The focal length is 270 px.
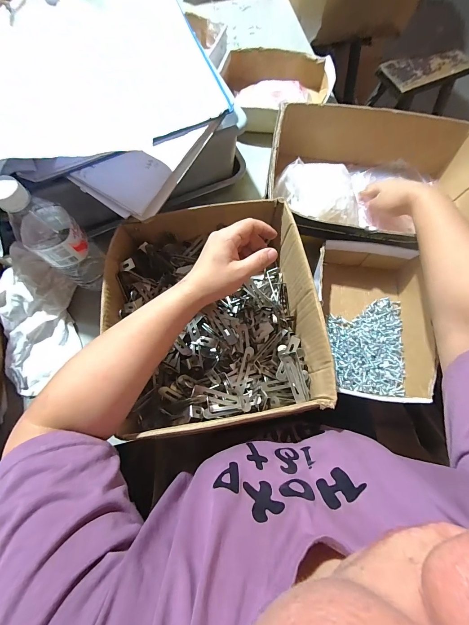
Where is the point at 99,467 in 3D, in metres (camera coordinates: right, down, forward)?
(-0.122, 0.140, 0.245)

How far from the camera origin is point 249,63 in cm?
59.0

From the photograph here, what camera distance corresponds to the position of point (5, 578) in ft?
0.562

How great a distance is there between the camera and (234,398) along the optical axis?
1.238 ft

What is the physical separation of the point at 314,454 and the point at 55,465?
0.266 m

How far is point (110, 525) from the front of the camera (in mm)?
206

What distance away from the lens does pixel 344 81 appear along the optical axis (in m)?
1.189

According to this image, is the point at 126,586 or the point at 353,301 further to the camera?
the point at 353,301

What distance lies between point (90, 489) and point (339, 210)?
50.0cm

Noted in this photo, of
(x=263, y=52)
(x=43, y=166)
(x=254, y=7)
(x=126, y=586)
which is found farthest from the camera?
(x=254, y=7)

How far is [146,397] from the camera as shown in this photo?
36.9 centimetres

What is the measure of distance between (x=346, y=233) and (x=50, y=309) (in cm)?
50.7

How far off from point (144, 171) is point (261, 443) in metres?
0.389

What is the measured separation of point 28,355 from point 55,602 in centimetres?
39.1

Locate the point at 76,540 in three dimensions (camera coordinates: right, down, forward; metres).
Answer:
(-0.110, 0.158, 0.188)

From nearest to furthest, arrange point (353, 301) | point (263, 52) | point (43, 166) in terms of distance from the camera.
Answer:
point (43, 166) → point (353, 301) → point (263, 52)

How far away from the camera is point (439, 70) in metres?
1.042

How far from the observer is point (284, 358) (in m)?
0.409

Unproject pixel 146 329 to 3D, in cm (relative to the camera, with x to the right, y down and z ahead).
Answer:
(-9.8, 1.9, 29.9)

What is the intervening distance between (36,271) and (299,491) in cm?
50.6

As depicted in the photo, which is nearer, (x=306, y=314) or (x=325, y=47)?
(x=306, y=314)

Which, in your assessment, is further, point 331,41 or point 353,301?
point 331,41

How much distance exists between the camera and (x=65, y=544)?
0.606ft
